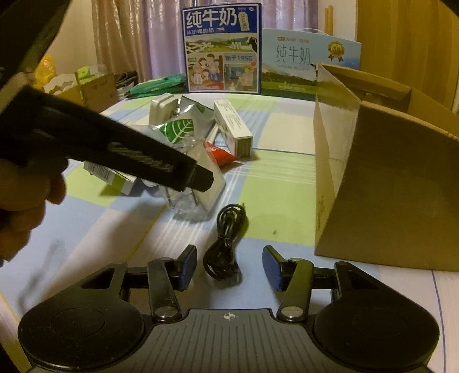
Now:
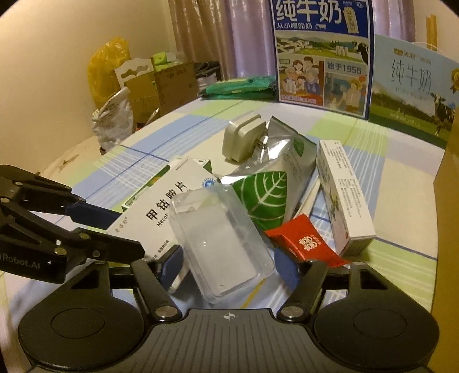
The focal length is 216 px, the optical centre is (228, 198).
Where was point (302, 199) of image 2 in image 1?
[206, 138]
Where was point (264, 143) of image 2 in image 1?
[177, 112]
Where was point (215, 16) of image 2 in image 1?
[133, 28]
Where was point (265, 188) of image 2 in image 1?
[179, 128]
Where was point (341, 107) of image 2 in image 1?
[238, 88]
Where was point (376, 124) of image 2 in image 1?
[267, 96]
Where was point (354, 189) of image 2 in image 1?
[236, 118]
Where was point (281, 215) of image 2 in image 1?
hidden
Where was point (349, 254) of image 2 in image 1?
[241, 154]
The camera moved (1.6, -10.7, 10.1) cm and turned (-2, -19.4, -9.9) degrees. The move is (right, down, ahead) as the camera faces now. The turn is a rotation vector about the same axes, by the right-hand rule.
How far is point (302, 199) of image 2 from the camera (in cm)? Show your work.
In image 1: (206, 138)
Lens distortion: small
Without the rotation = (206, 138) rotated by (2, 19.4, 9.9) degrees = (292, 131)
Shift in y = 131 - 199 = -68 px
Pixels from centre = 131 - 198 = -67 px
Depth = (focal length * move down - pixels from centre * move ahead) / shift = (216 * (-10.7) - (-67) * 10.1) / (-68) = (-2311.2 - (-676.7)) / (-68) = -1634.5 / (-68) = 24.0 cm
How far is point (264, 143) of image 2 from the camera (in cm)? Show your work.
In image 1: (177, 112)
Lens distortion: too large to triangulate
Depth ~ 28.1 cm
